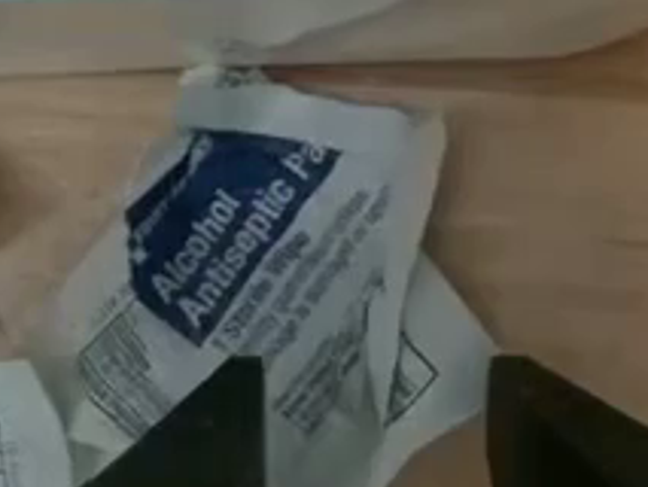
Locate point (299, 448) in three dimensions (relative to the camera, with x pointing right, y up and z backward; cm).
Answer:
(-0.3, -2.4, -11.6)

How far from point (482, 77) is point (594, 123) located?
0.044 feet

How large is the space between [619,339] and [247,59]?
54 mm

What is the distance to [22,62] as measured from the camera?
125 mm

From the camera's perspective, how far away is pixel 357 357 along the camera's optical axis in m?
0.113

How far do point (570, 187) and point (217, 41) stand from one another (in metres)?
0.043

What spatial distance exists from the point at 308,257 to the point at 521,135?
0.028 m

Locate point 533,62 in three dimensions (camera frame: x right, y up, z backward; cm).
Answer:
(2.4, 2.0, -11.1)

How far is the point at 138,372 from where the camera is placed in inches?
4.79

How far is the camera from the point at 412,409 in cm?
11.2

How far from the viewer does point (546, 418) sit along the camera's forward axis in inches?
3.56

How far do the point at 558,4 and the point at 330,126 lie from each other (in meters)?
0.028

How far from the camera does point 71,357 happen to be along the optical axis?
126mm

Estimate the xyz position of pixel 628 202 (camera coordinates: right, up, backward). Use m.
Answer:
(0.033, 0.005, -0.109)

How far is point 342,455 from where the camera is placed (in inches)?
4.51

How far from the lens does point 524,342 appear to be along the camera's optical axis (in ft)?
0.371

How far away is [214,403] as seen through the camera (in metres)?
0.092

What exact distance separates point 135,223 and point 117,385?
0.021 m
